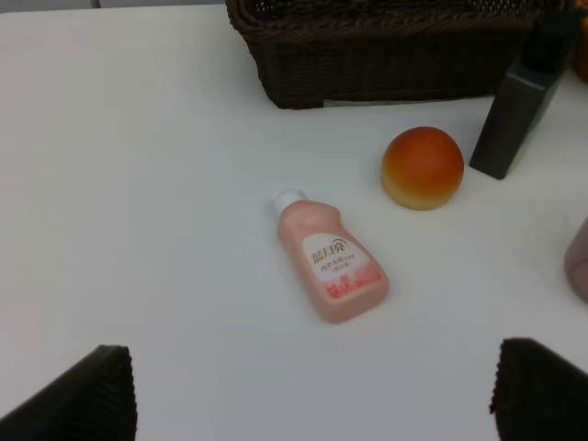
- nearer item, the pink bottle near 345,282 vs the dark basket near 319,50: pink bottle
